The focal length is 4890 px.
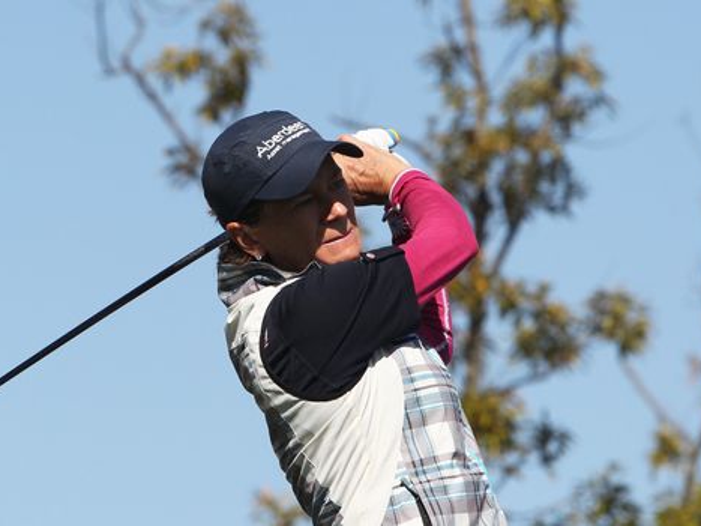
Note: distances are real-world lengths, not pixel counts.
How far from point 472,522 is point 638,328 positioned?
2539 cm

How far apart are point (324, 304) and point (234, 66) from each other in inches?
1046

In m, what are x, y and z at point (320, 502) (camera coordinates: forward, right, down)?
(9.46, -0.06, 0.46)

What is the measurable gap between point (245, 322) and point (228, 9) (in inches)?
1040

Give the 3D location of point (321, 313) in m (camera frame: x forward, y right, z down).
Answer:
(9.12, -0.05, 0.09)

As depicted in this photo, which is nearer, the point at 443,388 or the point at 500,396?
the point at 443,388

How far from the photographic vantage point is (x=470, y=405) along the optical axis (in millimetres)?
32760

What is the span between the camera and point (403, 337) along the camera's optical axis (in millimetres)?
9392

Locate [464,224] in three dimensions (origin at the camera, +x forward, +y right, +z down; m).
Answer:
(9.60, 0.22, -0.08)

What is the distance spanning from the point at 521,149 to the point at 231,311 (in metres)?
25.2

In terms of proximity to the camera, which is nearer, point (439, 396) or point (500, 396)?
point (439, 396)

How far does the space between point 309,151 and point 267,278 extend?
0.31 meters

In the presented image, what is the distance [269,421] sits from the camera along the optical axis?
9530 millimetres

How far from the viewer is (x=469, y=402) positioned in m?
32.9

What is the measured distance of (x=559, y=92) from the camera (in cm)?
3542

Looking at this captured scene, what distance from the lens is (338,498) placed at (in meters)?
9.34

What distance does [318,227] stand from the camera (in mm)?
9492

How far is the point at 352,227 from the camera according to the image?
9618mm

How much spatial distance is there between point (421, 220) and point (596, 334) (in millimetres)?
24850

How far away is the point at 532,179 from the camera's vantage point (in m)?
34.9
